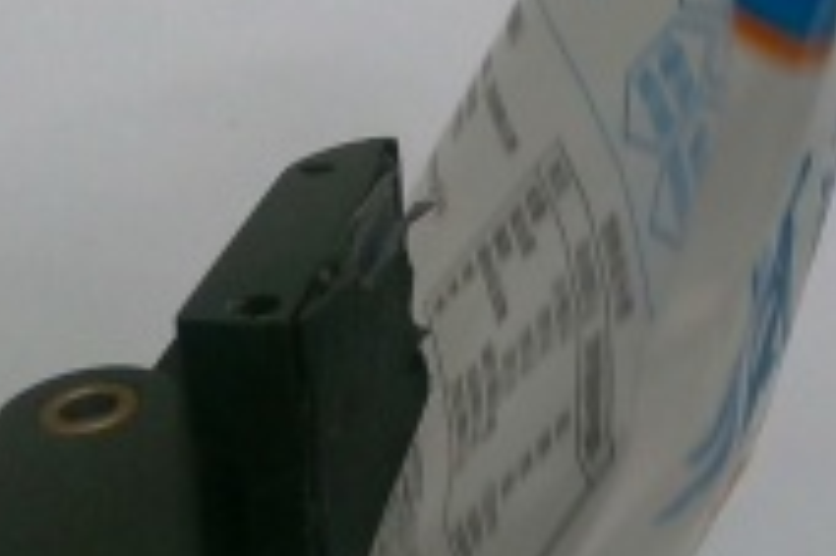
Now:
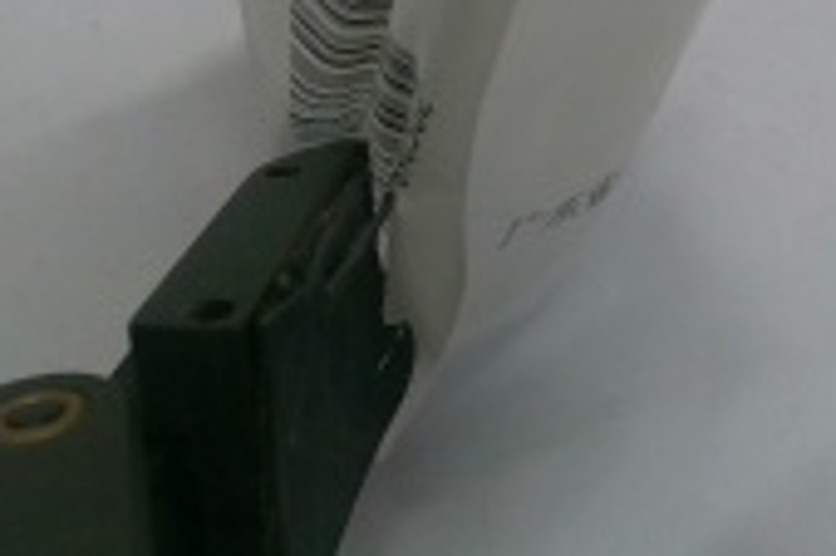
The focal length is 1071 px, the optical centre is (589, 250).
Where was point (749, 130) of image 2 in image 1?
out of view
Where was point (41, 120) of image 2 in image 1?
out of view
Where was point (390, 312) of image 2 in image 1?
on the gripper
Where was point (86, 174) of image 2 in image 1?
out of view
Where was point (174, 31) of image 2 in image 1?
out of view
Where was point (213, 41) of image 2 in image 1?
out of view
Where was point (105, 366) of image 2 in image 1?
on the gripper
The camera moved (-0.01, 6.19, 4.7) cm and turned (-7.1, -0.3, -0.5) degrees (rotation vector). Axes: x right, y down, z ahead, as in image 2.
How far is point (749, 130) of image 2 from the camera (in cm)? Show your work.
In image 1: out of view, so can't triangulate
Estimated depth ~ 16.4 cm
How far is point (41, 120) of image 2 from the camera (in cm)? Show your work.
In image 1: out of view, so can't triangulate
Estimated depth ~ 12.9 cm
